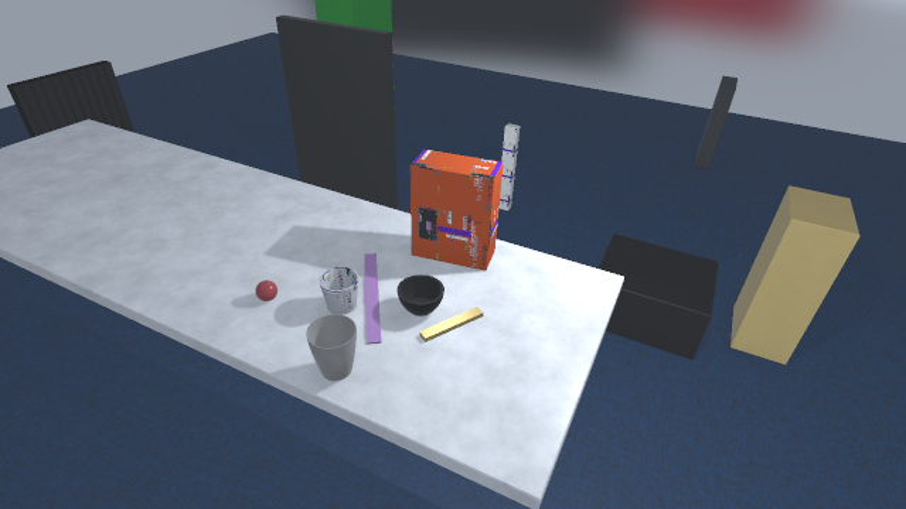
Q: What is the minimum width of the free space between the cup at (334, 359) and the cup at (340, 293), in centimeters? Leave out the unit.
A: 9
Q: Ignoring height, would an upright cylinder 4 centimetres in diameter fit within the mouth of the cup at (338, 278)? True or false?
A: true
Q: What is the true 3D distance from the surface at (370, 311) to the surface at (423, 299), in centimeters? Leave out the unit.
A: 10
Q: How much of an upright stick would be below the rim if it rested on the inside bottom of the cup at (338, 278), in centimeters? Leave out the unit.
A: 6
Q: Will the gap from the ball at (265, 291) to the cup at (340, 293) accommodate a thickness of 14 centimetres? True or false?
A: false
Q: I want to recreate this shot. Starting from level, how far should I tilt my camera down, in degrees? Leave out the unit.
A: 36
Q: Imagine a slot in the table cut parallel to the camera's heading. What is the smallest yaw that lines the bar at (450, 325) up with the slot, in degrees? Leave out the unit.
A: 55
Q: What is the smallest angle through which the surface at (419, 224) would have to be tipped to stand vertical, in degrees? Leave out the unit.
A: 0
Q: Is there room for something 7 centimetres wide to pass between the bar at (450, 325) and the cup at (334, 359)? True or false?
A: true
